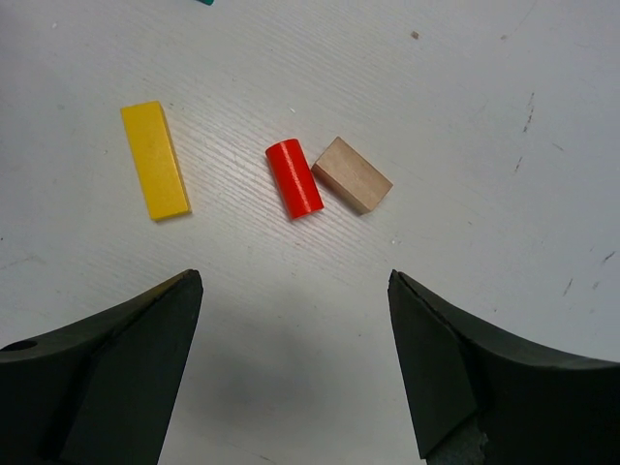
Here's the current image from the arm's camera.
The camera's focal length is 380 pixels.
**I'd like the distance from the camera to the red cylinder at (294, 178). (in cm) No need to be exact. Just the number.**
25

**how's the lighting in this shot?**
a bit dim, with soft shadows

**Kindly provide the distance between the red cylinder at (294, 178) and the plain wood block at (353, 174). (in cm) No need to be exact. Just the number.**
4

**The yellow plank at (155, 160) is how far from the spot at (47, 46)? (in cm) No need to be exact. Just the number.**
11

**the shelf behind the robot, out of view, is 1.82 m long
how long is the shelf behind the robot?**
the shelf behind the robot is 1.82 m long.

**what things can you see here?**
a few small colored blocks, a cylinder, black gripper fingers, a pale surface

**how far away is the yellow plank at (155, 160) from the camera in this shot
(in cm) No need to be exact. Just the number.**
24

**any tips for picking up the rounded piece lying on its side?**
grip across its sides so it doesn't roll

